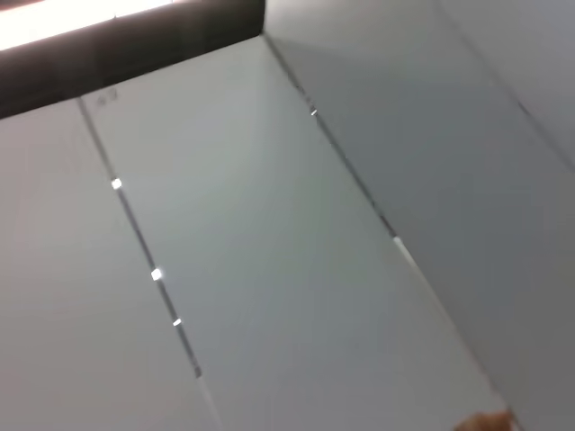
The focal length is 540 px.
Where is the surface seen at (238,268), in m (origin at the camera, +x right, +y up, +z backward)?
(-0.082, -0.089, -0.915)

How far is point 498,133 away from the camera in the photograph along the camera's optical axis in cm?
65.8

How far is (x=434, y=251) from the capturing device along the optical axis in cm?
85.8

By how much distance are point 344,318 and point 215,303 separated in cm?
21.1

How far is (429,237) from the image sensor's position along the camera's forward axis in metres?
0.85

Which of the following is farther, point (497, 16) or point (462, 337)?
point (462, 337)

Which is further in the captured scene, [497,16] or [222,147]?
[222,147]

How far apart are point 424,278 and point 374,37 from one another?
39.8 cm

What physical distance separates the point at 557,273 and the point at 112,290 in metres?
0.66

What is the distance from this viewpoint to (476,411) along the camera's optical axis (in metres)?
0.84

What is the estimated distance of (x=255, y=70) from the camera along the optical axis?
1080mm

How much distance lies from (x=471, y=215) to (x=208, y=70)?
599 millimetres

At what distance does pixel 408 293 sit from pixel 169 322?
395 millimetres

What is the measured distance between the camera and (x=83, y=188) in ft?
3.21

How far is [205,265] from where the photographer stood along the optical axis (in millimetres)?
917

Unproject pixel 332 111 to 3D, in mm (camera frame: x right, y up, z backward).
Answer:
(80, 186, -972)

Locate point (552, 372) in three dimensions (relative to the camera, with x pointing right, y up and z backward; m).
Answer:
(0.353, -0.211, -0.730)

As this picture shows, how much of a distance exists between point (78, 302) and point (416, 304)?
549 millimetres

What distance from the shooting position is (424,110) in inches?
29.88

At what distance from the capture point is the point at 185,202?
0.96m
